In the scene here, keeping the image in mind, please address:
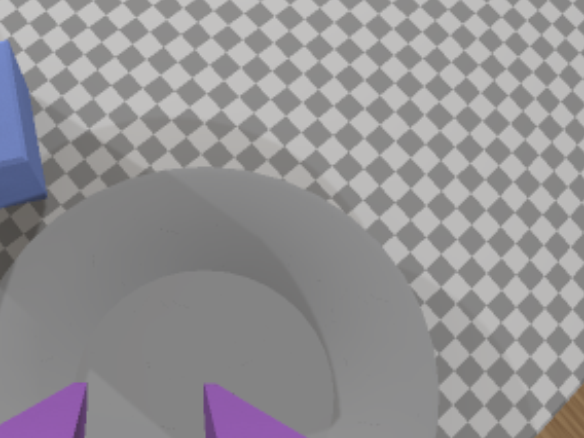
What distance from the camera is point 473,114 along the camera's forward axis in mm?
322

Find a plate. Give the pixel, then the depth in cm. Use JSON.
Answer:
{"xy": [194, 317], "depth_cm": 28.0}

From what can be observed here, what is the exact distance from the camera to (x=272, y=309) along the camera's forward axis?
0.28 m

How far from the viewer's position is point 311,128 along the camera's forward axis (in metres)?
0.31

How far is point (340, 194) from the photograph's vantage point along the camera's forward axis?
0.999ft
